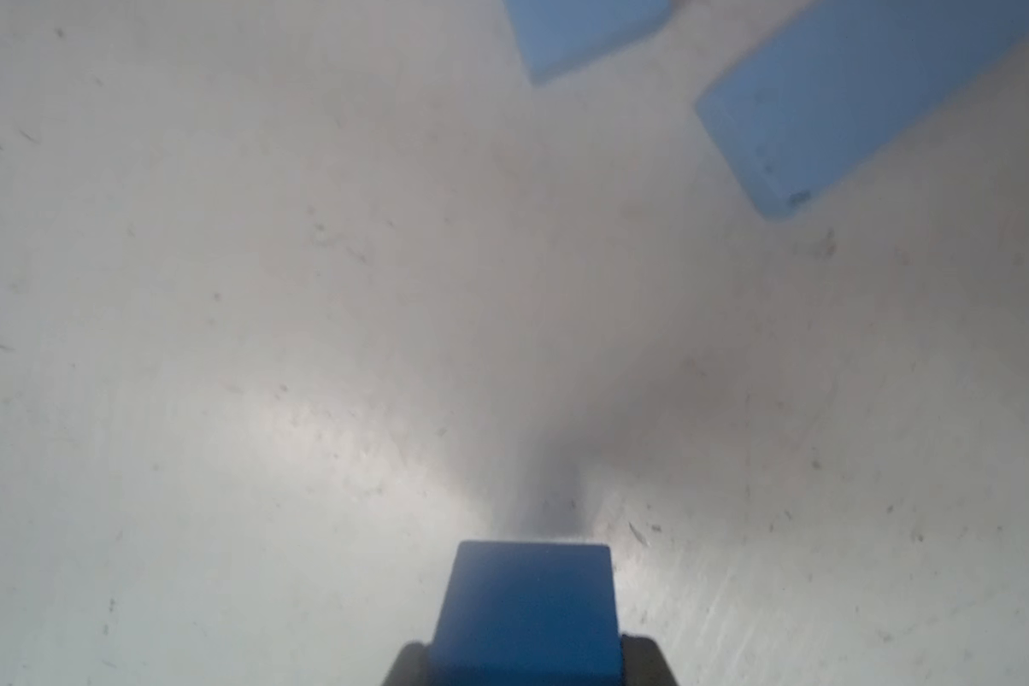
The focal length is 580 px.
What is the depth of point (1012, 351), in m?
0.12
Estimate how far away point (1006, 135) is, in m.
0.12
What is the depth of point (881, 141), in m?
0.10
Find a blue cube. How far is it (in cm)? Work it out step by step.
Location: (527, 639)
Opposite edges: (433, 677), (621, 683)
Apparent size = sqrt((621 - 433)^2 + (683 - 677)^2) = 188 px
Actual size: about 2.6 cm
Distance = focal length * actual size / apparent size = 580 * 2.6 / 188 = 8.0 cm
